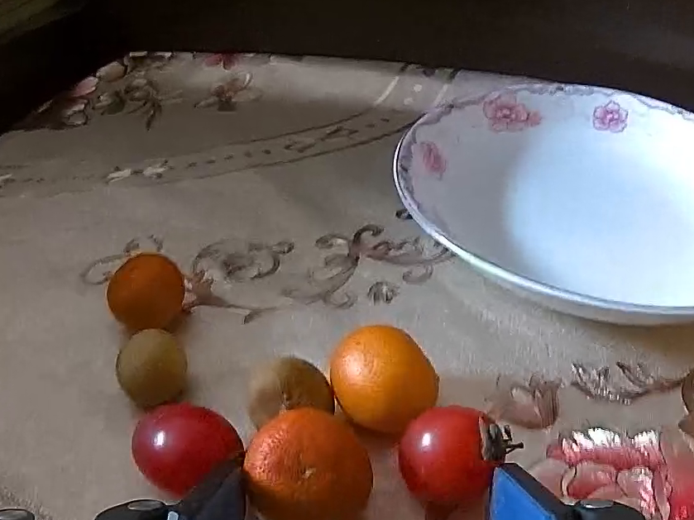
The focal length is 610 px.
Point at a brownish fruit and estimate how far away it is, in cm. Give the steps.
Location: (290, 386)
Opposite edges: (248, 396), (327, 381)
Apparent size = √((327 - 248)² + (396 - 381)²) = 80 px
Actual size ≈ 2.5 cm
Distance from the camera = focal length · actual size / apparent size = 610 · 2.5 / 80 = 19.1 cm
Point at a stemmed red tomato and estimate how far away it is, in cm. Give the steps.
Location: (447, 454)
Opposite edges: (416, 497), (482, 411)
Apparent size = √((482 - 416)² + (497 - 411)²) = 108 px
Actual size ≈ 3.0 cm
Distance from the camera = focal length · actual size / apparent size = 610 · 3.0 / 108 = 16.9 cm
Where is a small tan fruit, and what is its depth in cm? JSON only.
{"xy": [151, 365], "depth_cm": 19.3}
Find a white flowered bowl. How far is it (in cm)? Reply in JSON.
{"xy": [605, 204], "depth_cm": 27.2}
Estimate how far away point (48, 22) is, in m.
0.401
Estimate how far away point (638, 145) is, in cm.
29.2
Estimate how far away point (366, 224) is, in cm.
27.6
